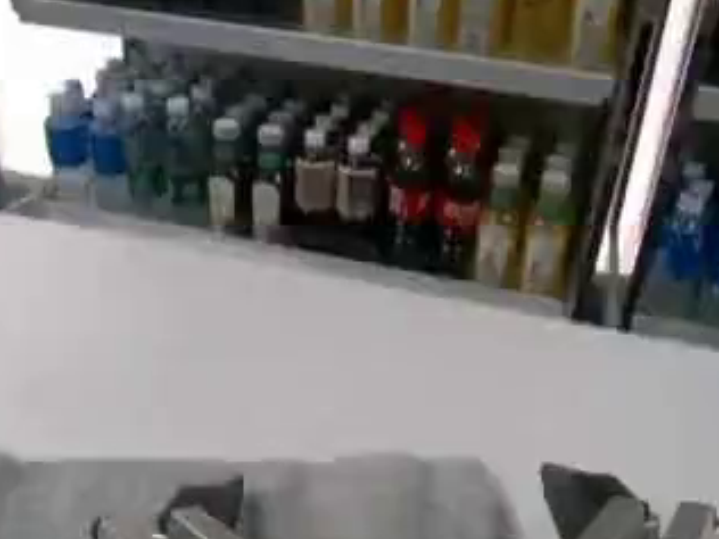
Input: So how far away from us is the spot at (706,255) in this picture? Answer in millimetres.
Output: ~1040 mm
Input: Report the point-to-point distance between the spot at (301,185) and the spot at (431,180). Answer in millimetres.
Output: ~200 mm
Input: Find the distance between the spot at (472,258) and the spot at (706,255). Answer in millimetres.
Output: ~330 mm
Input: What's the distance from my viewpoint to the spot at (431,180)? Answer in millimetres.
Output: ~1111 mm
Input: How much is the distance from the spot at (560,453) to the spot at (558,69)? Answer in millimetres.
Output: ~822 mm
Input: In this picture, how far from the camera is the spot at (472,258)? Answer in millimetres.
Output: ~1142 mm
